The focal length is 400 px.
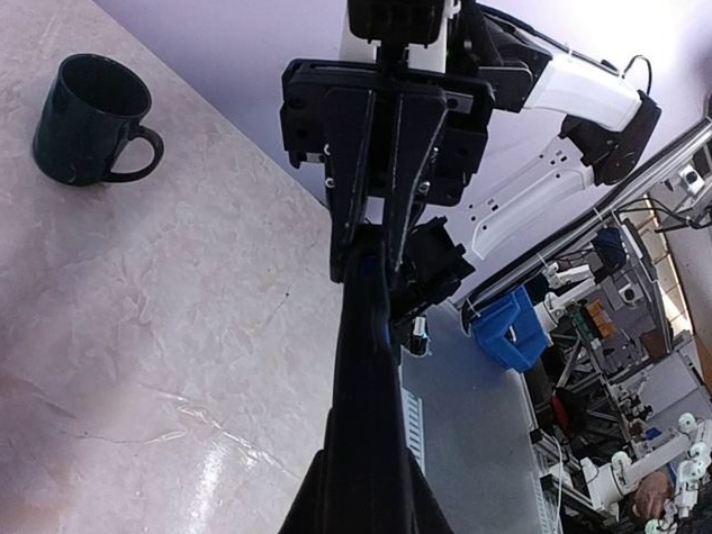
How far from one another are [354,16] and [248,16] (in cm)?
54.4

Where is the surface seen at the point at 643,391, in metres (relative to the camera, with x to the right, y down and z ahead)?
(2.668, 1.156, 2.884)

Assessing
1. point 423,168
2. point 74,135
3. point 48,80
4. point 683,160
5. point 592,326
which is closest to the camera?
point 423,168

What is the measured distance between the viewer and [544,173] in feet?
1.521

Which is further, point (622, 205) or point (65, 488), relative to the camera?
point (622, 205)

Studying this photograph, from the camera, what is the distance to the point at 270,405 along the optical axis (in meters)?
0.318

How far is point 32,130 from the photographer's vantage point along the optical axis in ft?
0.860

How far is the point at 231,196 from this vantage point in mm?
457

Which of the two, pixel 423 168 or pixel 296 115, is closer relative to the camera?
pixel 423 168

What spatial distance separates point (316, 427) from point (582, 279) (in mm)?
1170

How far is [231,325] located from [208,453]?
4.83 inches

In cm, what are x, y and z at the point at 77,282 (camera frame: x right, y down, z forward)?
(-20.2, 1.1, 23.9)

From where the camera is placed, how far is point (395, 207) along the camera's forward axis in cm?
14.0

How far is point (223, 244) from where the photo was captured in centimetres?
39.6

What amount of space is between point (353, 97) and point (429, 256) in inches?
15.07

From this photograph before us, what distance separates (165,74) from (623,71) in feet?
2.483

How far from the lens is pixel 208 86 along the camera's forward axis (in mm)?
603

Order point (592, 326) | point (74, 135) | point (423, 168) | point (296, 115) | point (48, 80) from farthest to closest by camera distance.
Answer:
point (592, 326)
point (48, 80)
point (74, 135)
point (296, 115)
point (423, 168)

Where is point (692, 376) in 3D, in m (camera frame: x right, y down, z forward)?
(3.077, 0.997, 2.621)

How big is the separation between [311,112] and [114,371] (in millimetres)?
208

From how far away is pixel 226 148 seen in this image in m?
0.511

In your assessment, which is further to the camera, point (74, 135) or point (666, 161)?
point (666, 161)

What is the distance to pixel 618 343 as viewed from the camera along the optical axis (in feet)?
10.775
